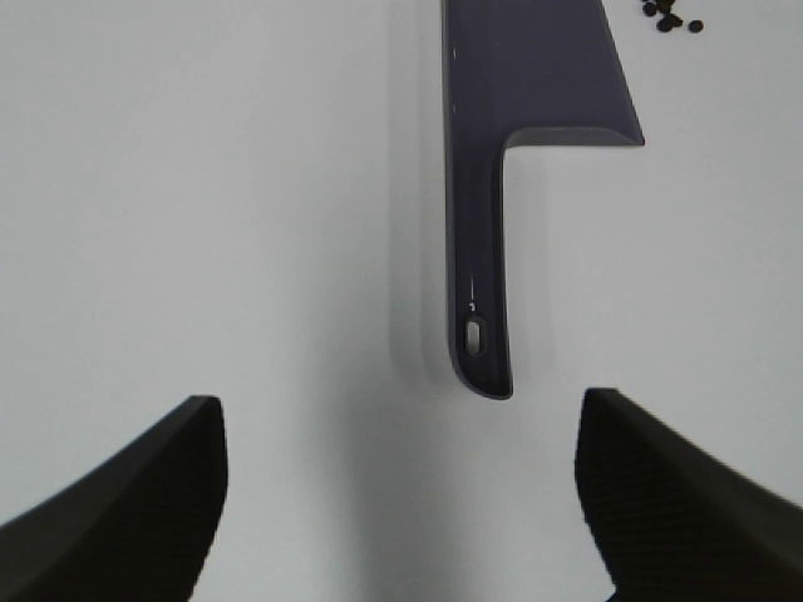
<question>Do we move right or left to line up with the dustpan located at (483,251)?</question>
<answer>right</answer>
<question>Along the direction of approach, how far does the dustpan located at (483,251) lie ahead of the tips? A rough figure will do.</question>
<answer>0.19 m</answer>
